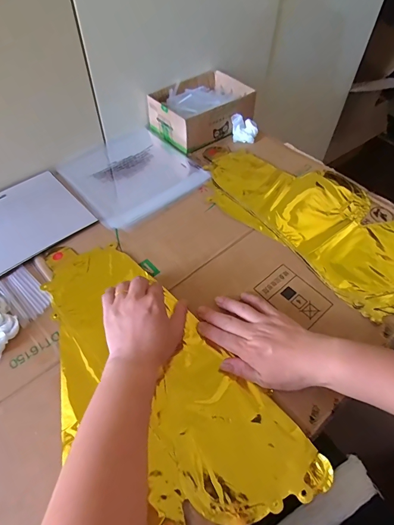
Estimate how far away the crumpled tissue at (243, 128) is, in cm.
66.9
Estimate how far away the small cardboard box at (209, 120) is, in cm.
68.2
